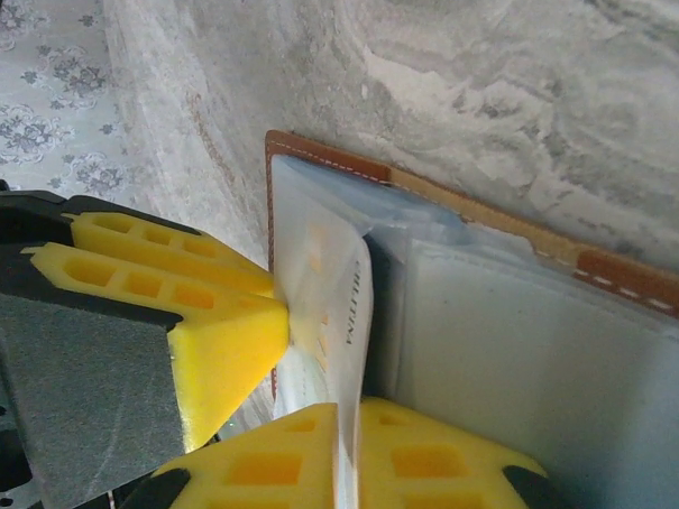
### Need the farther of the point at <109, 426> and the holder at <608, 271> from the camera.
point at <109, 426>

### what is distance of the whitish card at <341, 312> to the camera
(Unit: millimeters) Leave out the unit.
91

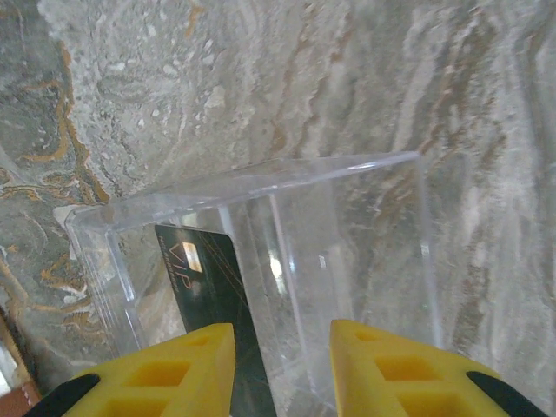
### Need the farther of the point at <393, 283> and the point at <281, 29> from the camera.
point at <393, 283>

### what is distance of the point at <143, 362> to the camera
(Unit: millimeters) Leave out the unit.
70

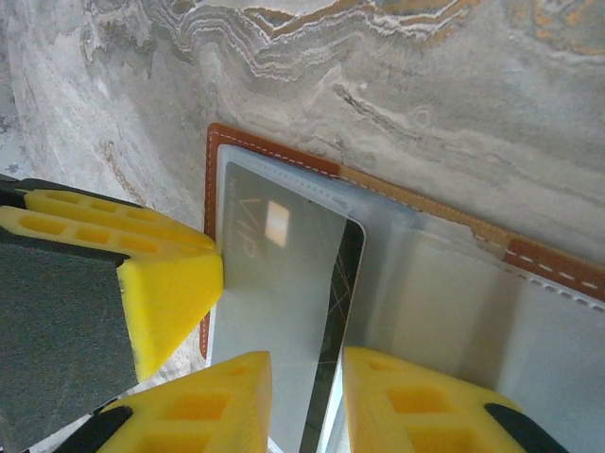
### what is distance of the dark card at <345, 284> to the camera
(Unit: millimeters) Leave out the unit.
91

